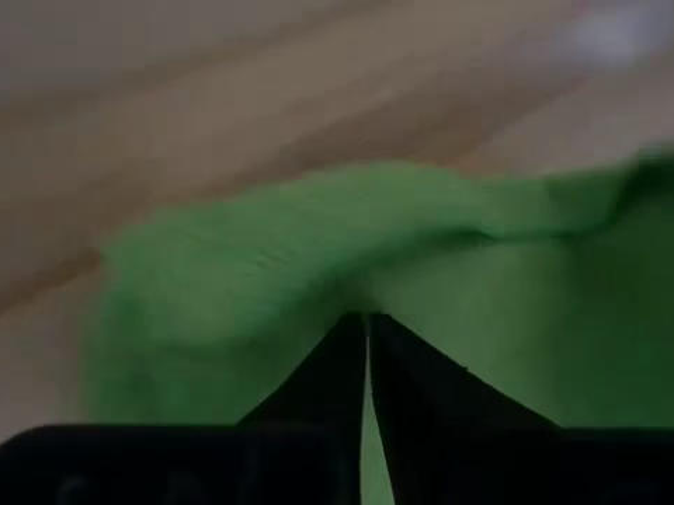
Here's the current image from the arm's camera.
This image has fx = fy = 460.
**Question:** Which is farther out, pixel 358,352 or pixel 340,279?
**Answer:** pixel 340,279

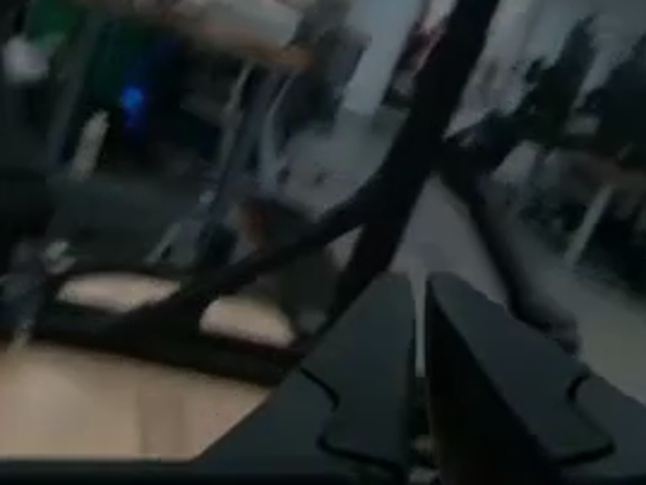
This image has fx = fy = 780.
**Question:** Which is farther out, pixel 594,75 or pixel 567,447?
**Answer:** pixel 594,75

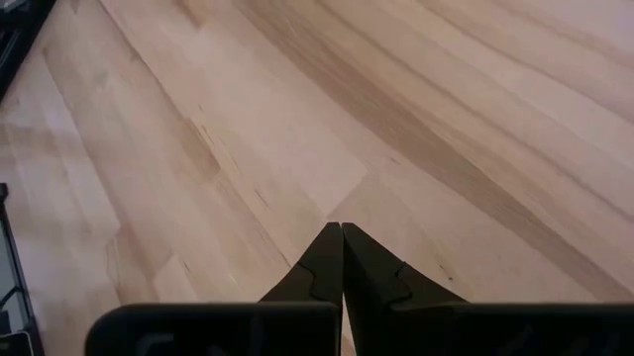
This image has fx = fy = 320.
**Question:** Which is farther out, pixel 63,144 or pixel 555,212?
**Answer:** pixel 63,144

